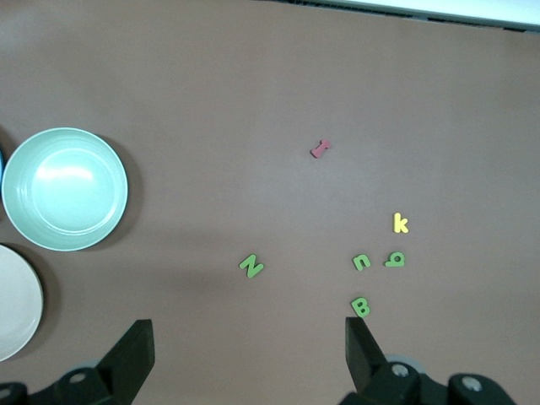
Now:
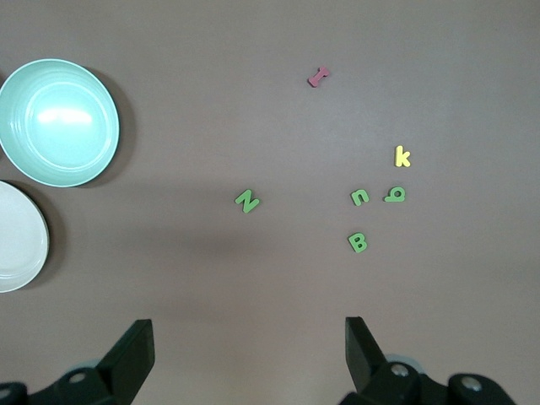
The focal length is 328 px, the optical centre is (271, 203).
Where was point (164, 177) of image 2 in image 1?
[168, 241]
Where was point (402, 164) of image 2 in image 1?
[401, 231]
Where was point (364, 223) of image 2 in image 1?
[366, 287]
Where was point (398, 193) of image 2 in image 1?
[398, 258]
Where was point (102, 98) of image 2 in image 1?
[112, 164]
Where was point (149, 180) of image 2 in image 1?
[153, 244]
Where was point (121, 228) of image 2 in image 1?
[120, 292]
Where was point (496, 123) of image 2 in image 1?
[484, 193]
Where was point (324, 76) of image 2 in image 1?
[326, 148]
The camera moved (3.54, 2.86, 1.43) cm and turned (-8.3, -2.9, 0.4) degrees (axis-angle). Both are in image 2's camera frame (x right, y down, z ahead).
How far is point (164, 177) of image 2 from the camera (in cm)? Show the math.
Match in image 1: (168, 241)
Lens distortion: small
Corrected for the turn = (168, 241) rotated by (8.3, 2.9, -0.4) degrees = (187, 194)
Disparity in x = 187 − 164 = 23 px
Pixels from centre = 187 − 271 = -84 px
Depth = (focal length × move right − pixels from centre × move ahead) / disparity = (328 × 3.54 − (-84) × 1.43) / 23 = (1161.12 − (-120.12)) / 23 = 1281.24 / 23 = 55.7 cm
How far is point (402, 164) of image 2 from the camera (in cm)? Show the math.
Match in image 1: (401, 231)
Lens distortion: small
Corrected for the turn = (401, 231) rotated by (8.3, 2.9, -0.4) degrees = (420, 182)
Disparity in x = 420 − 402 = 18 px
Pixels from centre = 420 − 271 = 149 px
Depth = (focal length × move right − pixels from centre × move ahead) / disparity = (328 × 3.54 − 149 × 1.43) / 18 = (1161.12 − 213.07) / 18 = 948.05 / 18 = 52.7 cm
